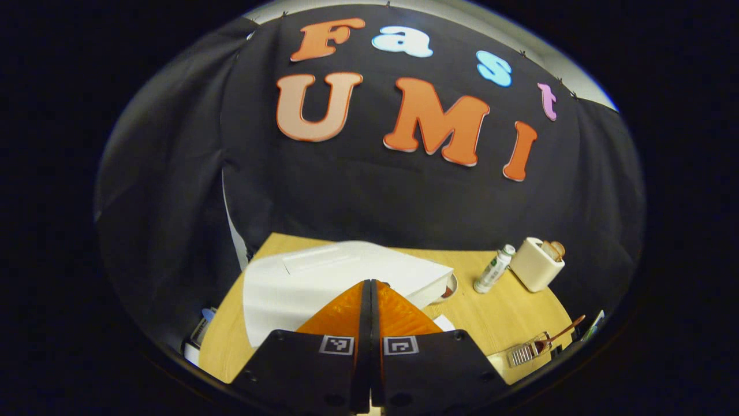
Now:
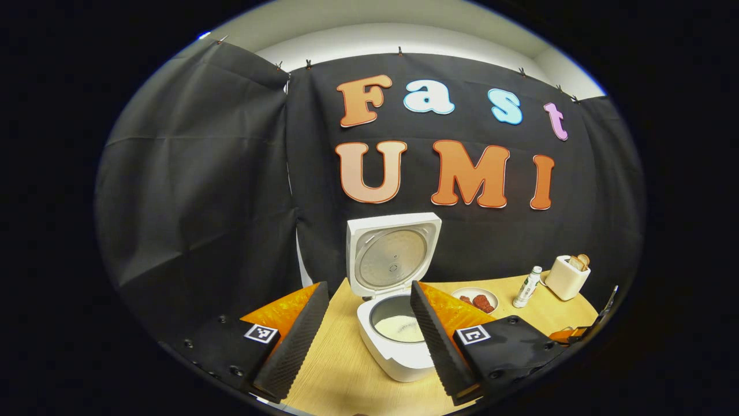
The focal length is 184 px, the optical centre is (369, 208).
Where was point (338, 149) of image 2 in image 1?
[280, 82]
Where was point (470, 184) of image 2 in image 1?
[436, 130]
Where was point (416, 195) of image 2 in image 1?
[366, 138]
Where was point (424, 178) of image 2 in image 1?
[379, 117]
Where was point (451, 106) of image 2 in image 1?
[429, 52]
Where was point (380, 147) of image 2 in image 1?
[329, 78]
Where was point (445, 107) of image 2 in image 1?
[422, 51]
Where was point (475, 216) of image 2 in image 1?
[436, 171]
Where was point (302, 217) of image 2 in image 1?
[230, 160]
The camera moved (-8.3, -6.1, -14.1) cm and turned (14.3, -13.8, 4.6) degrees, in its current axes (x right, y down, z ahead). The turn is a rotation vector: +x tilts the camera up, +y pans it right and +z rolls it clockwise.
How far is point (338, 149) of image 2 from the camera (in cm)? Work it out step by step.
In image 1: (280, 82)
Lens distortion: too large to triangulate
Estimated depth ≈ 77.6 cm
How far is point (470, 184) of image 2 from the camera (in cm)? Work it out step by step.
In image 1: (436, 130)
Lens distortion: too large to triangulate
Estimated depth ≈ 65.7 cm
